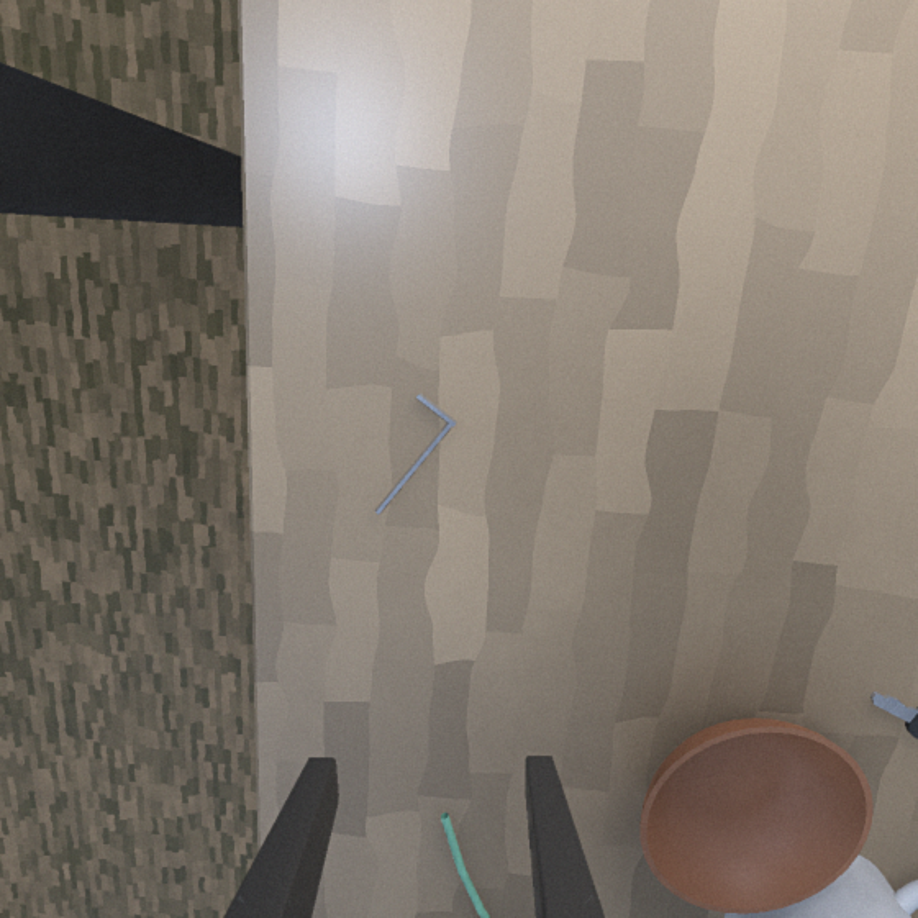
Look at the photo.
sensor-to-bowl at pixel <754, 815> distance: 36.1 centimeters
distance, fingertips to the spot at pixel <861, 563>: 27.1 centimeters
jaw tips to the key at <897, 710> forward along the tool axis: 19.6 centimeters
